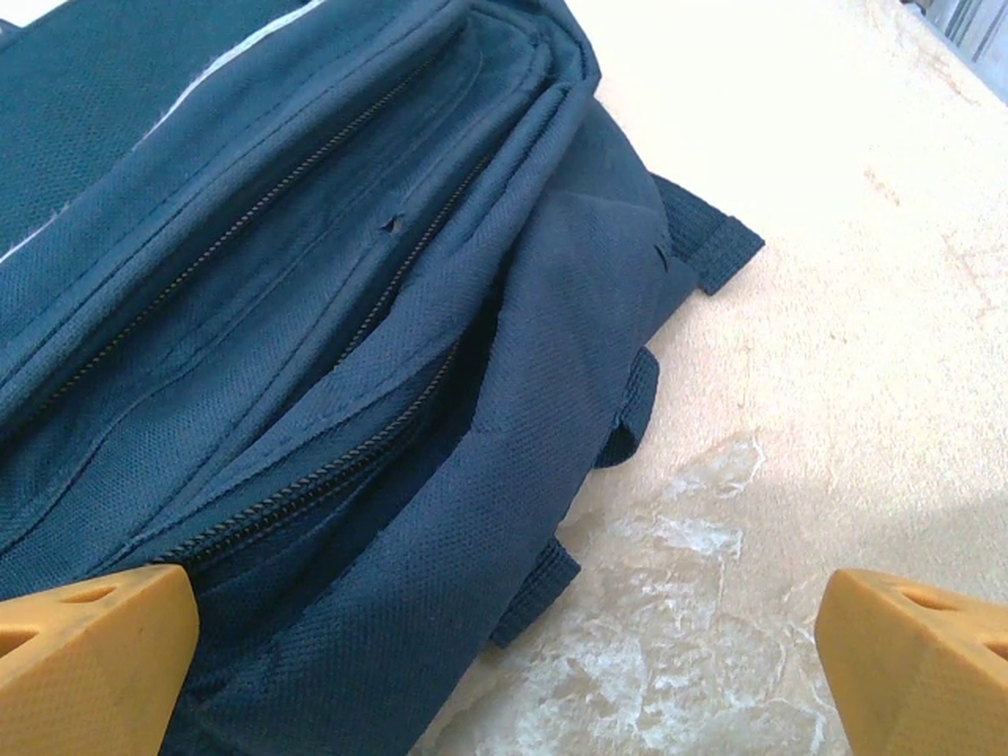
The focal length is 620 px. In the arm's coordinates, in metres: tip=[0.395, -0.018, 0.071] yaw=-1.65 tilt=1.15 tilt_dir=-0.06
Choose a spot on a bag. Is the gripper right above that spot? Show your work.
Bag: at (344, 266)
Where the gripper would land: (518, 685)
Gap right in the image ≈ -0.035 m
Gap up in the image ≈ 0.068 m
Image right, in the arm's axes = (cos(yaw), sin(yaw)) = (cos(-1.65), sin(-1.65)) = (-0.079, -0.997)
Image up, in the arm's axes = (-sin(yaw), cos(yaw)) = (0.997, -0.079)
Move = gap right · image right + gap up · image up = -0.035 · (-0.079, -0.997) + 0.068 · (0.997, -0.079) = (0.071, 0.030) m
New position = tip + move = (0.395, -0.018) + (0.071, 0.030) = (0.466, 0.012) m
Distance to move = √(0.071² + 0.030²) = 0.077 m
Lined up (within 0.02 m)? 0.077 ≥ 0.02, so no
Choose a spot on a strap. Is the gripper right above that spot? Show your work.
Strap: at (555, 570)
Where the gripper would land: (518, 685)
Gap right in the image ≈ 0.009 m
Gap up in the image ≈ 0.022 m
Image right, in the arm's axes = (cos(yaw), sin(yaw)) = (cos(-1.65), sin(-1.65)) = (-0.079, -0.997)
Image up, in the arm's axes = (-sin(yaw), cos(yaw)) = (0.997, -0.079)
Move = gap right · image right + gap up · image up = 0.009 · (-0.079, -0.997) + 0.022 · (0.997, -0.079) = (0.021, -0.011) m
New position = tip + move = (0.395, -0.018) + (0.021, -0.011) = (0.416, -0.029) m
Distance to move = √(0.021² + (-0.011)²) = 0.024 m
Lined up (within 0.02 m)? 0.024 ≥ 0.02, so no
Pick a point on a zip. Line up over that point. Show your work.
Zip: at (300, 496)
Where the gripper would land: (518, 685)
Gap right in the image ≈ -0.034 m
Gap up in the image ≈ 0.016 m
Image right, in the arm's axes = (cos(yaw), sin(yaw)) = (cos(-1.65), sin(-1.65)) = (-0.079, -0.997)
Image up, in the arm's axes = (-sin(yaw), cos(yaw)) = (0.997, -0.079)
Move = gap right · image right + gap up · image up = -0.034 · (-0.079, -0.997) + 0.016 · (0.997, -0.079) = (0.019, 0.033) m
New position = tip + move = (0.395, -0.018) + (0.019, 0.033) = (0.414, 0.015) m
Distance to move = √(0.019² + 0.033²) = 0.038 m
Already lined up (within 0.02 m)? 0.038 ≥ 0.02, so no
